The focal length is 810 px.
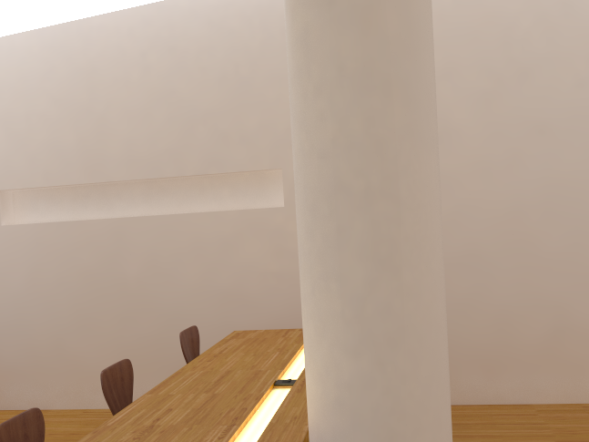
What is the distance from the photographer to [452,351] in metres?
5.39

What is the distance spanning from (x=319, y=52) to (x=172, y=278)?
360cm

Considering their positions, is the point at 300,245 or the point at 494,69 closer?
the point at 300,245

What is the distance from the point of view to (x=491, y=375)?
5365 millimetres

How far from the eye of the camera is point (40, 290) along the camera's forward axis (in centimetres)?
578

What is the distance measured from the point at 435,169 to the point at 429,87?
230mm

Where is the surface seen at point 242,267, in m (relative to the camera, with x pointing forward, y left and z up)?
(5.58, 0.36, -0.32)

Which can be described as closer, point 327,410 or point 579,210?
point 327,410

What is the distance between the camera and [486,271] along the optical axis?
5360 mm

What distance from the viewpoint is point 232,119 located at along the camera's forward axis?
18.3ft

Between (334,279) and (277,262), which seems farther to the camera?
(277,262)

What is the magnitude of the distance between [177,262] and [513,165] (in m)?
2.33

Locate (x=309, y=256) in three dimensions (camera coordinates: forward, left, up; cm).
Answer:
(234, -4, -10)

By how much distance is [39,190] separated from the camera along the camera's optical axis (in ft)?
19.7

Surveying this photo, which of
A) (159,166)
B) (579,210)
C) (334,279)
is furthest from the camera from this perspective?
(159,166)

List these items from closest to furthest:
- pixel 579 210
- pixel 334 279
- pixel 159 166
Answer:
pixel 334 279
pixel 579 210
pixel 159 166

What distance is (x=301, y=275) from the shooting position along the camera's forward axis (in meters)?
2.40

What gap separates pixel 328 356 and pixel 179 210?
3.71 m

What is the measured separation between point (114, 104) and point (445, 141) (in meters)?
2.29

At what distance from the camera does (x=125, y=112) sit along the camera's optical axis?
5677 millimetres

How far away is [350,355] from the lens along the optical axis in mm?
2258

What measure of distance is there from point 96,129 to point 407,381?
4.01 metres

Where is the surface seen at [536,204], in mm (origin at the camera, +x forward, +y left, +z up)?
(5316, -1539, 100)
